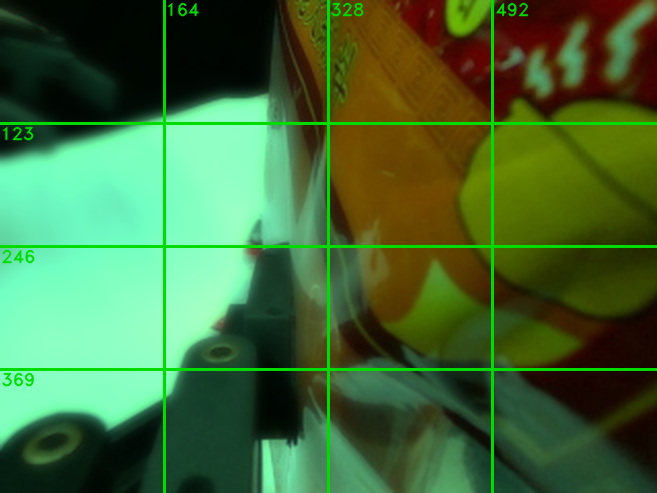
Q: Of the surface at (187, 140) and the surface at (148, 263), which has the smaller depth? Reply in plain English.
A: That's the surface at (148, 263).
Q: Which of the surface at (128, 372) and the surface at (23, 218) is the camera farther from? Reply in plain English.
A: The surface at (23, 218) is deeper.
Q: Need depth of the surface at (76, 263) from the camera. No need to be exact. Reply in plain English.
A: About 0.41 meters from the camera.
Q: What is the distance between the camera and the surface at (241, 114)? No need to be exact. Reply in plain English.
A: Maybe 0.61 meters.
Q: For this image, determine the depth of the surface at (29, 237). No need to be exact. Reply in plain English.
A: Approximately 0.43 meters.
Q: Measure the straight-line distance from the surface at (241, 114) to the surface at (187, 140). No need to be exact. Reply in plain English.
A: roughly 0.09 meters
